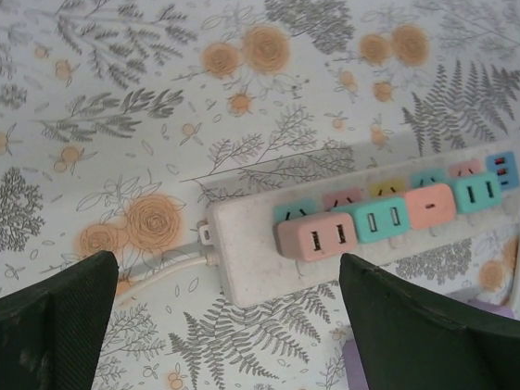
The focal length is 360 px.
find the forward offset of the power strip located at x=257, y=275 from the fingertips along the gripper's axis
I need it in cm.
That'd be 5.5cm.
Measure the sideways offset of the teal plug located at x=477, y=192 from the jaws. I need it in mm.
182mm right, more or less.
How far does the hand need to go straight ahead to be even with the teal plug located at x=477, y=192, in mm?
100mm from the fingertips.
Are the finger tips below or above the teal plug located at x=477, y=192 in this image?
In the image, the finger tips are below the teal plug located at x=477, y=192.
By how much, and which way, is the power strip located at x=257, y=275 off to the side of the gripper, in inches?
About 0.9in right.
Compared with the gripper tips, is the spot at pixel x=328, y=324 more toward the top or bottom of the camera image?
The spot at pixel x=328, y=324 is nearer the bottom of the camera image than the gripper tips.
